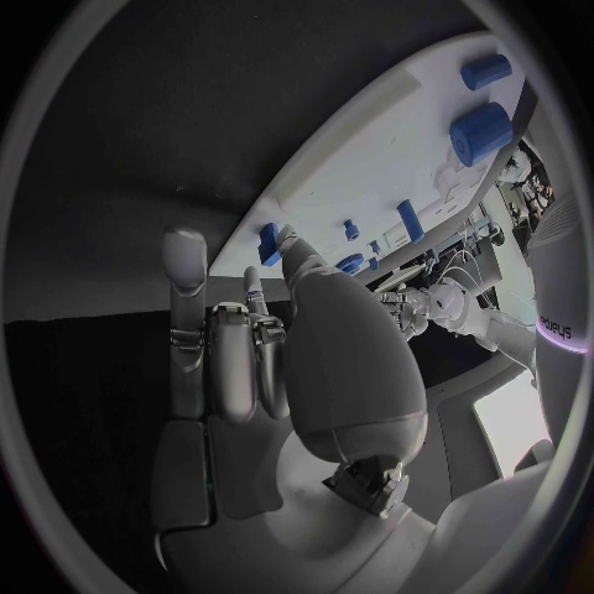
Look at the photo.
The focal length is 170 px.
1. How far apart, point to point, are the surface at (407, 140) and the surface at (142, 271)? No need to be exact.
9 inches.
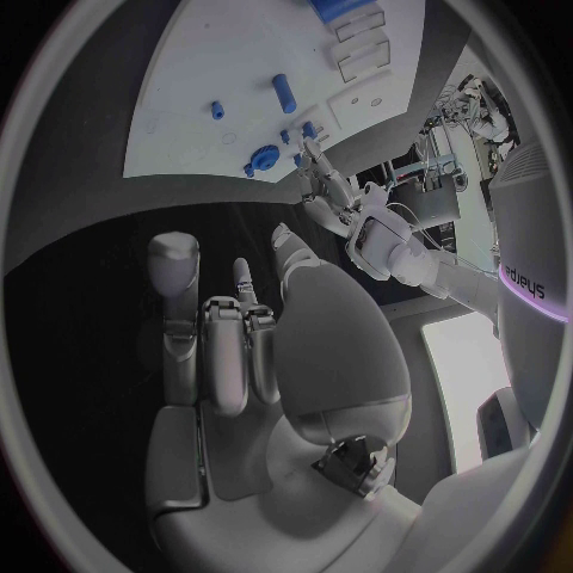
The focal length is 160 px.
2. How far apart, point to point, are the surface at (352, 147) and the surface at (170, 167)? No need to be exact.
18 inches.
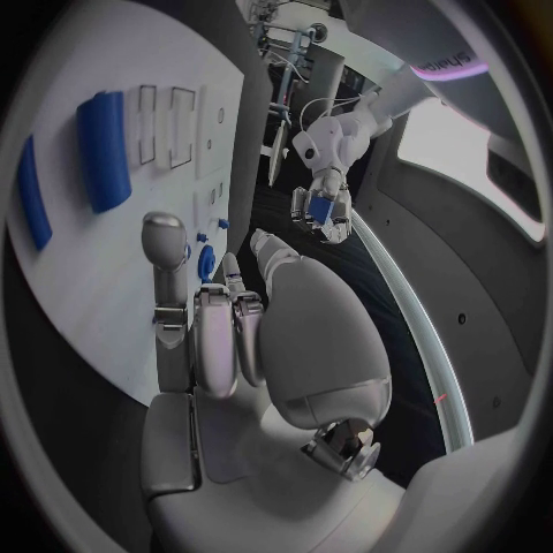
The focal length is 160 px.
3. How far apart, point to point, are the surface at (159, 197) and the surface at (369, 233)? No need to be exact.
98 inches.
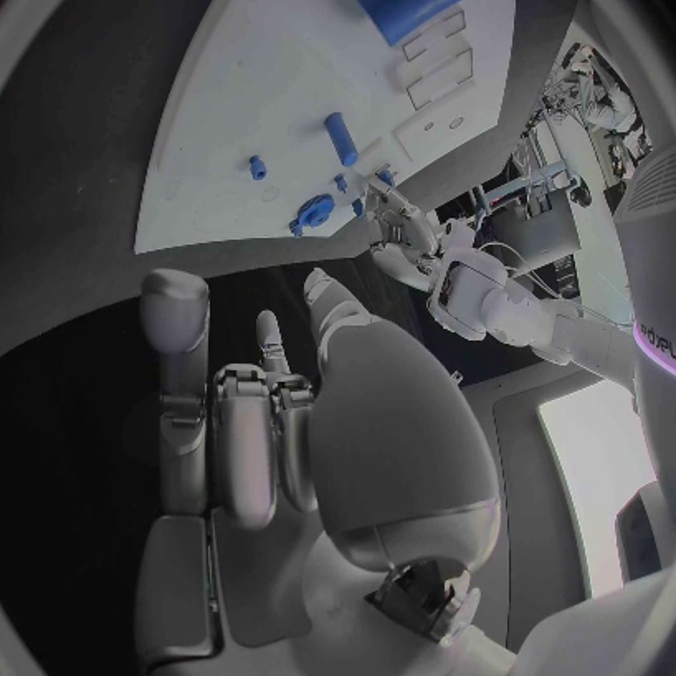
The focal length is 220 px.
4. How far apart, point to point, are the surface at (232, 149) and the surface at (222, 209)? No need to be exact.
4 inches.
